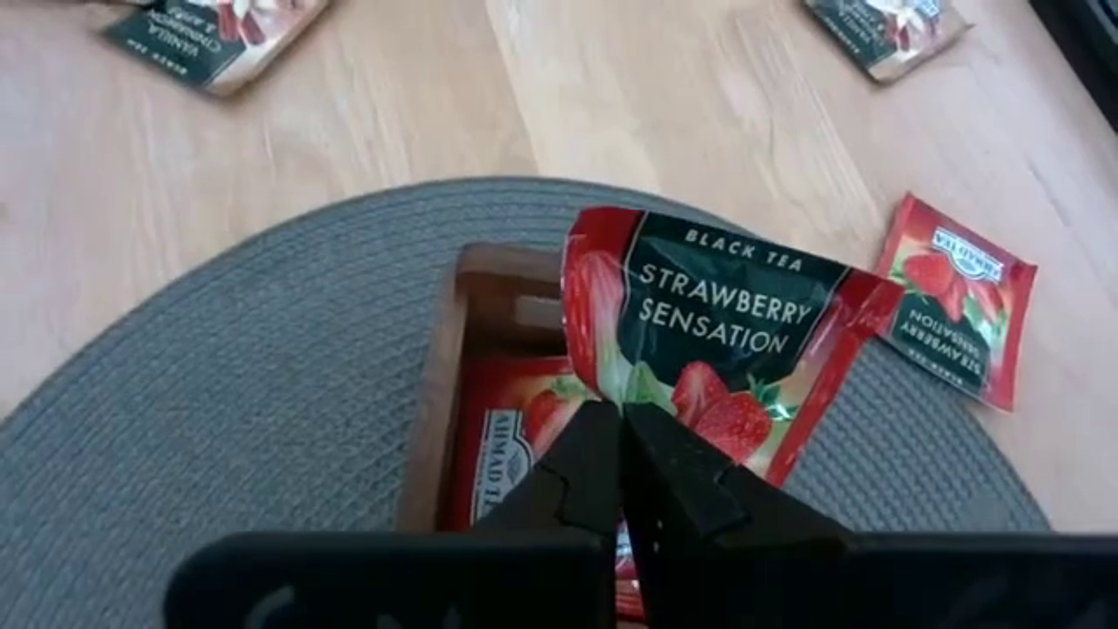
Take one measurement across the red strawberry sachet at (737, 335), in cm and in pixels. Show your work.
Physical size ≈ 6.1 cm
Opposite edges: (566, 249), (839, 386)
Apparent size = √((839 - 566)² + (386 - 249)²) = 305 px
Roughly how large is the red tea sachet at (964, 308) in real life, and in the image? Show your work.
Physical size ≈ 6.4 cm
Opposite edges: (880, 259), (1019, 340)
Apparent size = √((1019 - 880)² + (340 - 259)²) = 161 px
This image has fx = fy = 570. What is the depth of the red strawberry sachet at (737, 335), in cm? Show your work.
Distance from the camera = focal length · physical size / apparent size = 570 · 6.1 / 305 = 11.4 cm
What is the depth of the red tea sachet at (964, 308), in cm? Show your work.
Distance from the camera = focal length · physical size / apparent size = 570 · 6.4 / 161 = 22.7 cm
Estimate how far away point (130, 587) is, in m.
0.150
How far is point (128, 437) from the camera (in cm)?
16.2
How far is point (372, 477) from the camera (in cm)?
16.9
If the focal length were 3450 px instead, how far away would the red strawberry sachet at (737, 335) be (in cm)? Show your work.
Distance from the camera = focal length · physical size / apparent size = 3450 · 6.1 / 305 = 69.0 cm
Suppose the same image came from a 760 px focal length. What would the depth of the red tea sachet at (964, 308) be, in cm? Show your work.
Distance from the camera = focal length · physical size / apparent size = 760 · 6.4 / 161 = 30.2 cm
